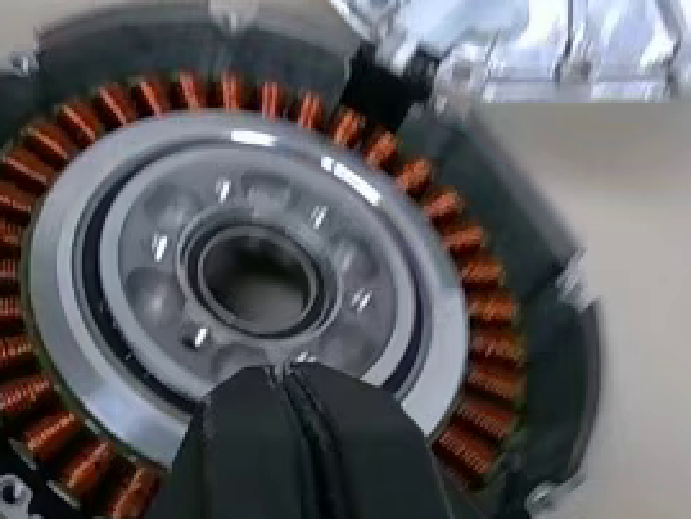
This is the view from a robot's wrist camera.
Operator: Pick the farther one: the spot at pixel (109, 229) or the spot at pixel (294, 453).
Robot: spot at pixel (109, 229)
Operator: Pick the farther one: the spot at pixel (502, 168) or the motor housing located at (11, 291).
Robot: spot at pixel (502, 168)
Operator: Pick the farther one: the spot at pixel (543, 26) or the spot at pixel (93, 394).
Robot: spot at pixel (543, 26)
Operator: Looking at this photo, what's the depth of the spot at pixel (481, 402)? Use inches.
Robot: 5.4
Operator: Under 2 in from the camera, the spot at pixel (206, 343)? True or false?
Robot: False.
